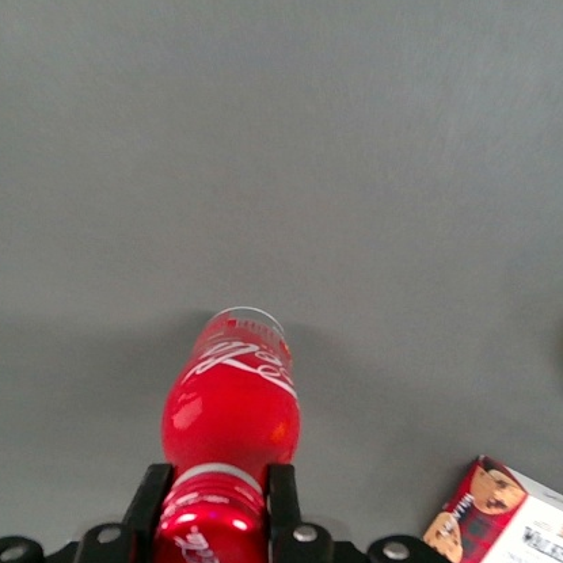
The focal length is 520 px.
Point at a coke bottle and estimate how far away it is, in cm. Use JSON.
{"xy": [232, 415], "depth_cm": 17.4}
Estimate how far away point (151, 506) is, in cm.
13.1
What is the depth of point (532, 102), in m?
0.324
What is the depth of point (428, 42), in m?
0.316
